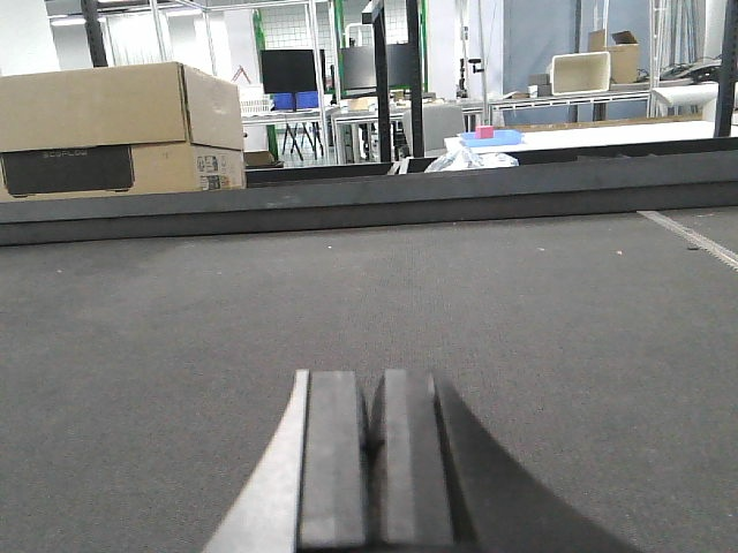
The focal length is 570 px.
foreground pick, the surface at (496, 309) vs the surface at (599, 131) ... The surface at (496, 309).
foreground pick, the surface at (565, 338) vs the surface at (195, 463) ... The surface at (195, 463).
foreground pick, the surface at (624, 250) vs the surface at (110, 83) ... The surface at (624, 250).
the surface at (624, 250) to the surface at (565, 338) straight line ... 0.263m.
